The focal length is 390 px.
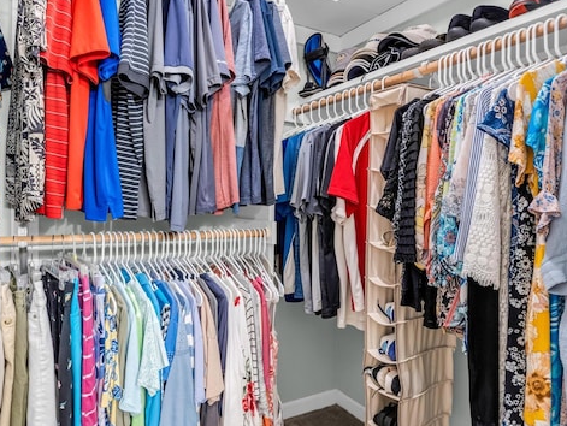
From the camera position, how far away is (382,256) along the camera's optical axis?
160cm

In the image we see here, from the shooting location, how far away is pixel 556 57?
1.22 metres

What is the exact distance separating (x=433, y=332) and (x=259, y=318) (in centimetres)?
75

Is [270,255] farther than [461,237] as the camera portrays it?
Yes

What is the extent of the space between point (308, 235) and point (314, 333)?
2.65 ft

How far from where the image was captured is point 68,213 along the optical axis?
5.21 feet

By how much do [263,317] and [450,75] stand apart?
113 cm

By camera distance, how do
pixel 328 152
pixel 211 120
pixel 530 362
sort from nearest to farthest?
1. pixel 530 362
2. pixel 211 120
3. pixel 328 152

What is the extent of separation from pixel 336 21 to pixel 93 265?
184 centimetres

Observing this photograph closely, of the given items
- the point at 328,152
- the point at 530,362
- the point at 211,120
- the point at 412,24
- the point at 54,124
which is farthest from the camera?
the point at 412,24

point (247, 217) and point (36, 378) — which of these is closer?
point (36, 378)

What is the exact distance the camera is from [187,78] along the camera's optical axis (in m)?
1.32

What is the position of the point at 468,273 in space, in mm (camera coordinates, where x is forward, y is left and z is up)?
(1053, -466, -154)

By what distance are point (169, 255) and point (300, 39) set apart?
1.52 m

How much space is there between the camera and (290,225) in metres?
1.99

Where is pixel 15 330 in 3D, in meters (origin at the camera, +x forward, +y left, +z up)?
(1.13, 0.82, -0.36)

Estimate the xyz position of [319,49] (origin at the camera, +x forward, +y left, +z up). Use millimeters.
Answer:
(2228, -197, 920)

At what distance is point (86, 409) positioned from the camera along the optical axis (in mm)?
1184

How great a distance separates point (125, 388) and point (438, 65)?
1.54 meters

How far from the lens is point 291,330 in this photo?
7.64ft

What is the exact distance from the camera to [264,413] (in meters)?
1.53

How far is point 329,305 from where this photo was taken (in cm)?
176

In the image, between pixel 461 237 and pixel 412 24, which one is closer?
pixel 461 237
